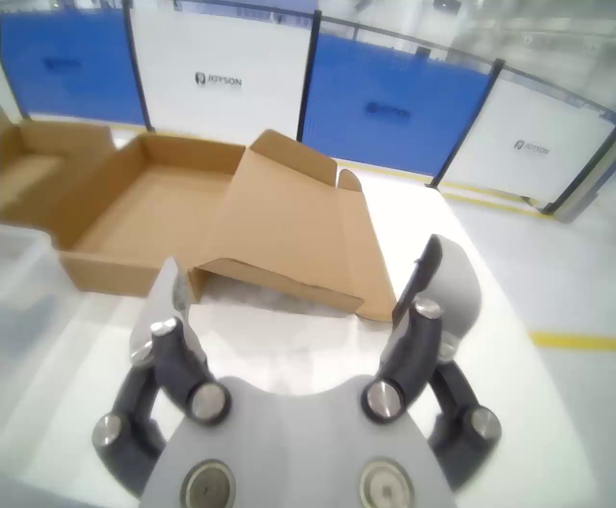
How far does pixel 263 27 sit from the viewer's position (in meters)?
1.672

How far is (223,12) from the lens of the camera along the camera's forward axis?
1.620m

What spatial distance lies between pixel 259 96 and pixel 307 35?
0.610m

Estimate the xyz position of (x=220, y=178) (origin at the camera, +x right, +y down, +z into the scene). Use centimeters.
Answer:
(-16.9, -14.4, 48.4)

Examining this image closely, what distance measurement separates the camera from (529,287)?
1636 mm

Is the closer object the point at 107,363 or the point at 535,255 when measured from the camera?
the point at 107,363

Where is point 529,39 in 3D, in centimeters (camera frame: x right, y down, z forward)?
(184.1, -166.7, 157.3)

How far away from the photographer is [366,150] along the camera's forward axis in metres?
2.288

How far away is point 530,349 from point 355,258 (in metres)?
0.284

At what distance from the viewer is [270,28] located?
1.676 metres

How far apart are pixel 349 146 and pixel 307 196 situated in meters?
2.104

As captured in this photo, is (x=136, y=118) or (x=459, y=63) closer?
(x=459, y=63)

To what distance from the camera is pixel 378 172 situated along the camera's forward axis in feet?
8.063

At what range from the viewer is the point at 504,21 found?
152.4 cm

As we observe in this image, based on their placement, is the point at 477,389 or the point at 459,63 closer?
the point at 477,389

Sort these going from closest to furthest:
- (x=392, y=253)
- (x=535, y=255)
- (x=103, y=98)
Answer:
(x=392, y=253)
(x=535, y=255)
(x=103, y=98)

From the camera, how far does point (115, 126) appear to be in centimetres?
228.0

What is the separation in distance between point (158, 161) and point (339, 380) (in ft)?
1.732

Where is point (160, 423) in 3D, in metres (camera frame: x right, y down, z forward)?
(-0.126, 0.160, 0.201)

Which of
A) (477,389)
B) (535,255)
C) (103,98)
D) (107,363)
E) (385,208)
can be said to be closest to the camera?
(107,363)

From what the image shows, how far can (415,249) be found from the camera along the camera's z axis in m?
0.422

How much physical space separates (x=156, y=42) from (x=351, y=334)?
2630mm

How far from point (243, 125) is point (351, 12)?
4.109ft
